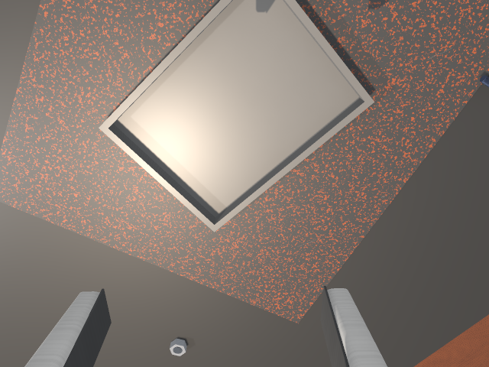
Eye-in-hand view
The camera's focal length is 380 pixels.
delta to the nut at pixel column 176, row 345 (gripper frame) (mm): 64 left / 254 down / 209 forward
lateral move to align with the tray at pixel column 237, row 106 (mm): 4 right
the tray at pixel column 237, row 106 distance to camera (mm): 311
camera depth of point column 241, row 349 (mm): 430
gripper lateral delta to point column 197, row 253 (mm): 36 left
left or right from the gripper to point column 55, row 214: left
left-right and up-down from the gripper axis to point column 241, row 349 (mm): 6 right / 269 down
